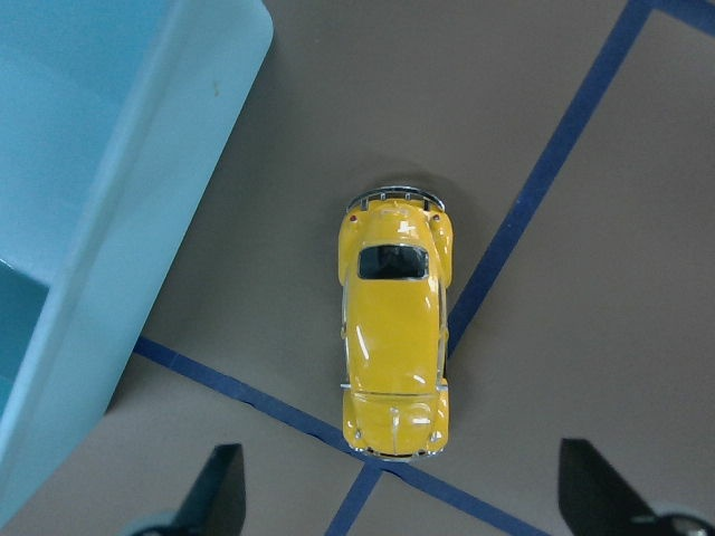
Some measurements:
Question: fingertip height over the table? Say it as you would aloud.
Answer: eight centimetres

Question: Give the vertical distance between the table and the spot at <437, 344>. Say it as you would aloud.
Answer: four centimetres

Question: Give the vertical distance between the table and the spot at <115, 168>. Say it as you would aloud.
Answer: ten centimetres

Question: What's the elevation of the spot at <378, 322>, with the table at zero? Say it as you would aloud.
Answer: four centimetres

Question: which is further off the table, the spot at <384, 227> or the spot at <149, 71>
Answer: the spot at <149, 71>

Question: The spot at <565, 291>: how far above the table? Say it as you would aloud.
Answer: zero centimetres

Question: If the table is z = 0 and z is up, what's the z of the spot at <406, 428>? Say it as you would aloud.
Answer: four centimetres

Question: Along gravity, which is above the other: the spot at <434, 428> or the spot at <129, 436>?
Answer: the spot at <434, 428>

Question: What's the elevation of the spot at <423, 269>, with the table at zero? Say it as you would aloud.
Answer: three centimetres

